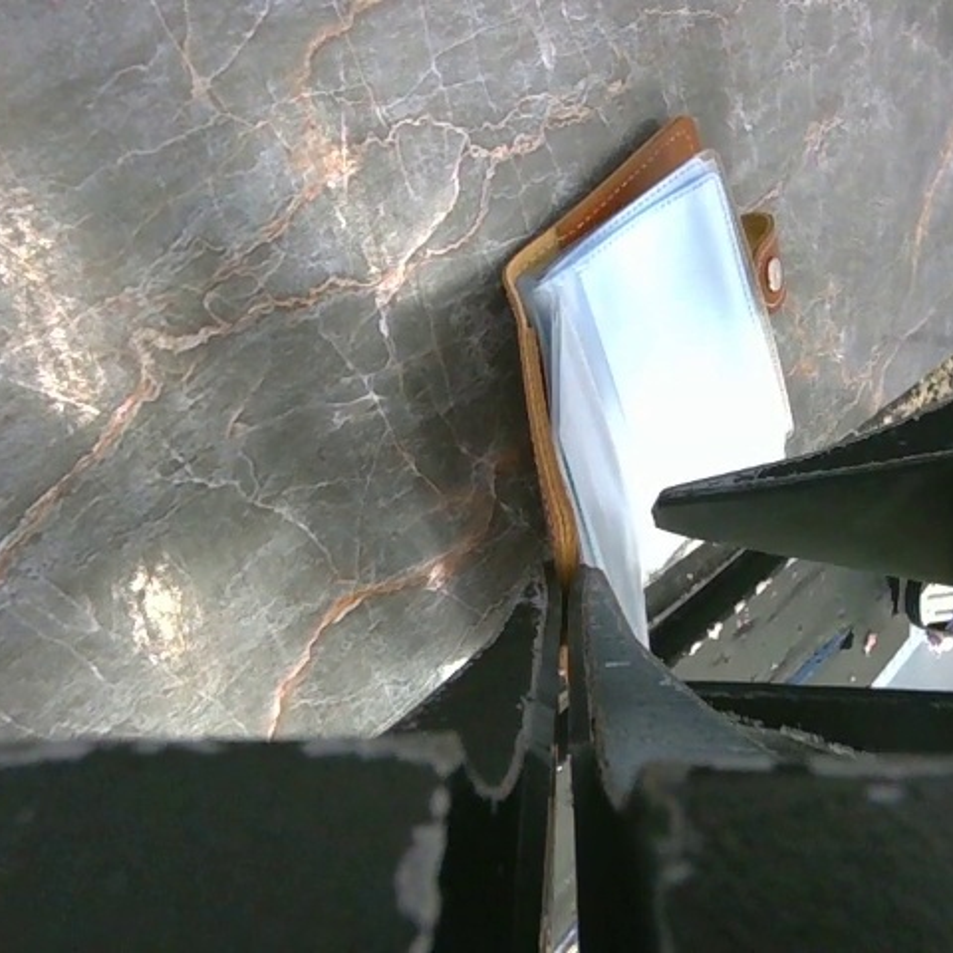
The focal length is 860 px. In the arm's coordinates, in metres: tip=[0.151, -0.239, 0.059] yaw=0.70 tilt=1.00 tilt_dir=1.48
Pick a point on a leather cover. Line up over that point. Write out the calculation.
Leather cover: at (672, 147)
Where the gripper would land: (380, 525)
Error right in the image ~ 0.089 m
Error up in the image ~ 0.084 m
Image right, in the arm's axes = (cos(yaw), sin(yaw)) = (cos(0.70), sin(0.70)) = (0.765, 0.644)
Image up, in the arm's axes = (-sin(yaw), cos(yaw)) = (-0.644, 0.765)
Move = error right * image right + error up * image up = 0.089 * (0.765, 0.644) + 0.084 * (-0.644, 0.765) = (0.014, 0.122) m
Goal = tip + move = (0.151, -0.239) + (0.014, 0.122) = (0.165, -0.117) m
Length of the move = sqrt(0.014**2 + 0.122**2) = 0.123 m
Lined up before the move (within 0.02 m)? 0.123 >= 0.02, so no
